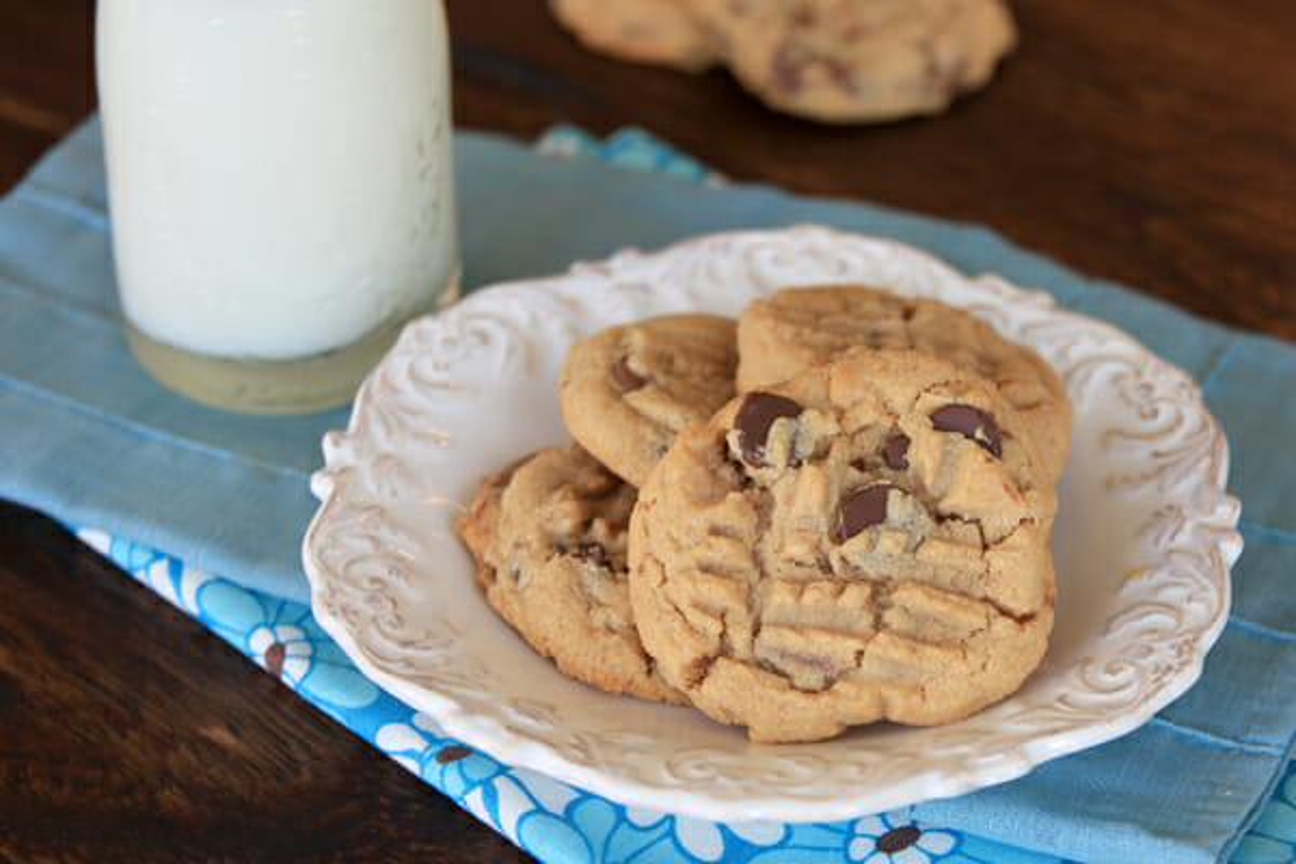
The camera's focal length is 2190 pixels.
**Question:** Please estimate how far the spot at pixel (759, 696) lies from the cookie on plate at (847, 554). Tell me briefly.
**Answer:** About 29 mm.

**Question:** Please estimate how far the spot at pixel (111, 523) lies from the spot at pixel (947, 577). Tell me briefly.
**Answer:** About 180 mm.

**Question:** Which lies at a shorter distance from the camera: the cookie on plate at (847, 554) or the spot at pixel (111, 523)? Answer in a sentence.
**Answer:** The cookie on plate at (847, 554) is closer to the camera.

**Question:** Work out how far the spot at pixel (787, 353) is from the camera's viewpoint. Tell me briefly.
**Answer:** Depth: 410 mm.

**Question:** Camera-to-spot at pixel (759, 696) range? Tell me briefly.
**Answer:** Roughly 373 mm.

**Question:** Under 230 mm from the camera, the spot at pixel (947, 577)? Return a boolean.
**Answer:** false

